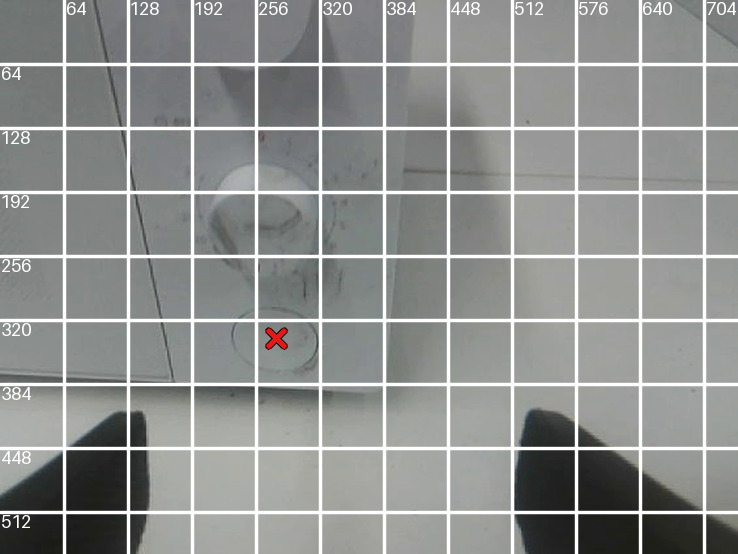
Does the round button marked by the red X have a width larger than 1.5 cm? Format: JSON {"answer": true}
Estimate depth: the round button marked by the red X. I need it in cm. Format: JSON {"answer_cm": 26.6}
